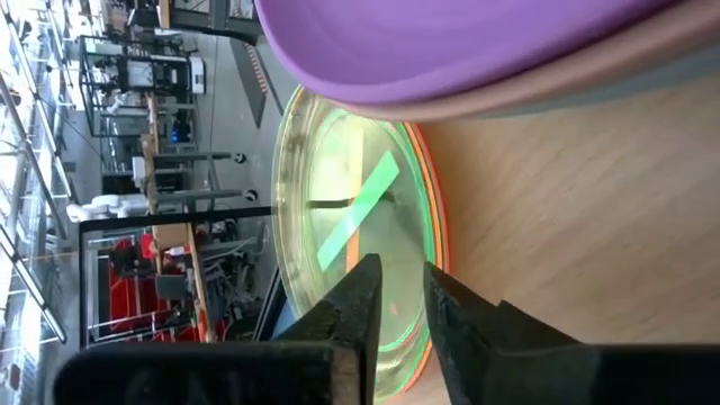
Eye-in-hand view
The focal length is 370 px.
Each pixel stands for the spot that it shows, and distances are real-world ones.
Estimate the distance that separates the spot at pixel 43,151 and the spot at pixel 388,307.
5.17 meters

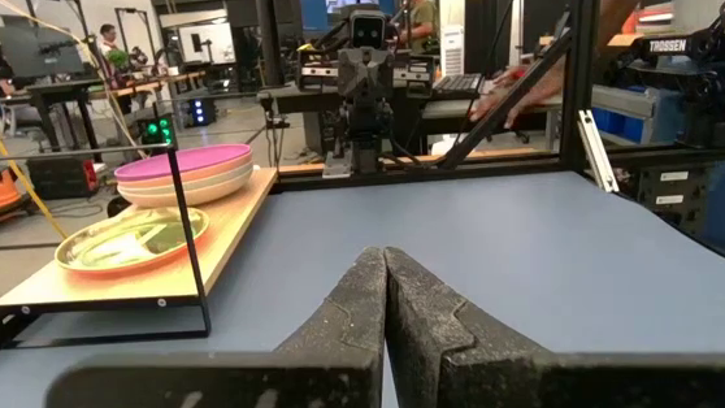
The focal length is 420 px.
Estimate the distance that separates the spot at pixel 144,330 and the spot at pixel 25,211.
3.70 meters

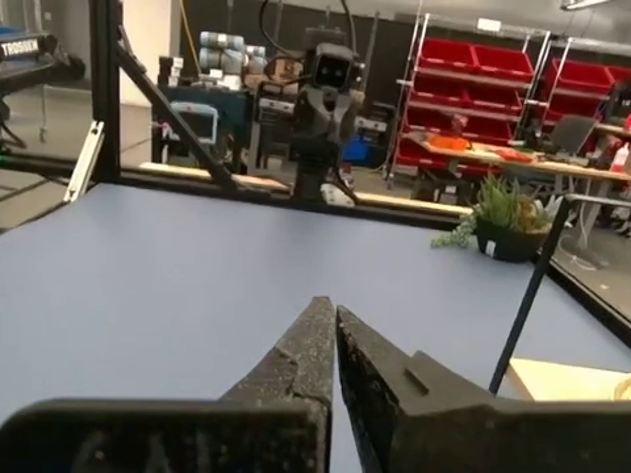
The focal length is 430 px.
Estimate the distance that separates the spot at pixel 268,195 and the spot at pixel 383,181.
2.94 meters

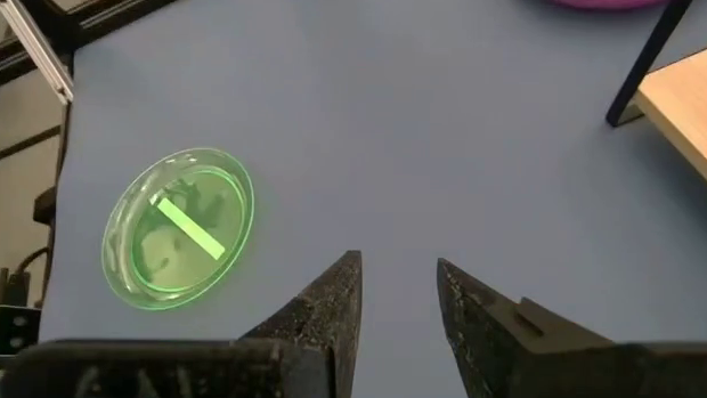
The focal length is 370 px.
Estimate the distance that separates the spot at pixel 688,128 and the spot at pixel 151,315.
0.42 meters

